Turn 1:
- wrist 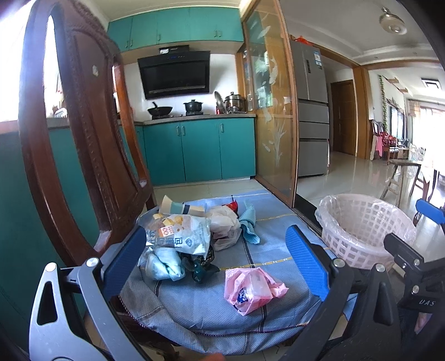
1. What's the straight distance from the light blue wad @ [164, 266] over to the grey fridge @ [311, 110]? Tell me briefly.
Close to 2.186m.
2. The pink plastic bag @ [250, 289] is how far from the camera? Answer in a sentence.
Its depth is about 0.173m.
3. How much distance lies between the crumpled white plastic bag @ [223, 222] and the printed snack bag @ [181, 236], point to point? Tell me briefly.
Around 0.104m, point to point.
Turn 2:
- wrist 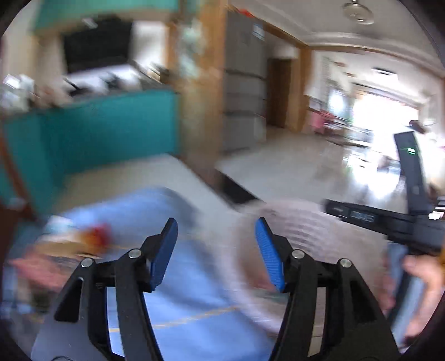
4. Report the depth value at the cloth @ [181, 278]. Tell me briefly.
Around 0.223m.
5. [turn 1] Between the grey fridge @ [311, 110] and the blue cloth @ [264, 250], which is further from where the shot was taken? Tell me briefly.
Looks like the grey fridge.
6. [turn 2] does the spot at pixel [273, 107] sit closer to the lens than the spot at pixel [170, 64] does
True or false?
False
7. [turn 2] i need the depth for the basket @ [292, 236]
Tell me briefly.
Looks like 0.348m.
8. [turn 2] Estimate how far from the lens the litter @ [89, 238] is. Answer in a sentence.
That's 0.235m.
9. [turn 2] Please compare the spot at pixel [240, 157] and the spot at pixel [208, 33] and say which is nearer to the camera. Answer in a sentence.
It looks like the spot at pixel [208, 33] is nearer.
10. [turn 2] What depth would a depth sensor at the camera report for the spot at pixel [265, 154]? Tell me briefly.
2.118m.
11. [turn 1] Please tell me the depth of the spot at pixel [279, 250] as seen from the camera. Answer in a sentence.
I'd say 0.300m.
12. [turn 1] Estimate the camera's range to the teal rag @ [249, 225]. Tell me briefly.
0.357m or so.
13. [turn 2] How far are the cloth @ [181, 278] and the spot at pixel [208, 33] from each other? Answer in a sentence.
It comes to 1.367m.
